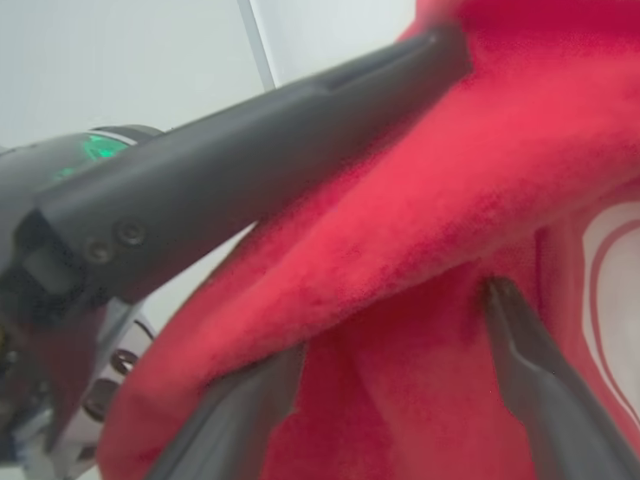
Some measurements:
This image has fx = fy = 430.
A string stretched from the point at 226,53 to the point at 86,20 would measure 263 millimeters.
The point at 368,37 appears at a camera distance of 717 millimeters.
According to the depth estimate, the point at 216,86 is 832 millimeters from the camera.
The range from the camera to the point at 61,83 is 606 millimeters.
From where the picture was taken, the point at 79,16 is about 606 millimeters away.
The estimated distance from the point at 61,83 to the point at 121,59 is 88 millimeters.
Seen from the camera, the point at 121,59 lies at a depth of 652 millimeters.
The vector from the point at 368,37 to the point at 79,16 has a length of 408 millimeters.
